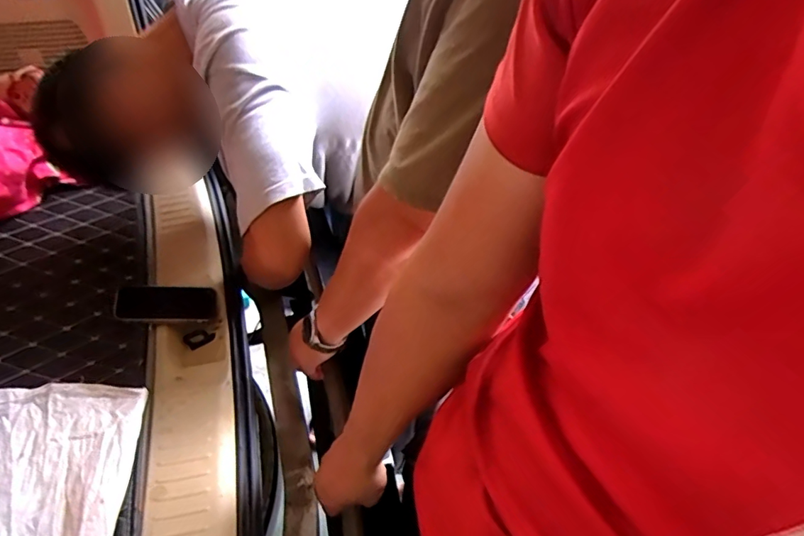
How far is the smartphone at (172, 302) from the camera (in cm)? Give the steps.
Edges: (114, 304), (217, 304)
True size across the line of sight: about 15.9 cm
Size in the image = 217 - 114 = 103 px
Focal length: about 510 px
Distance = focal length * true size / size in the image = 510 * 15.9 / 103 = 78.7 cm
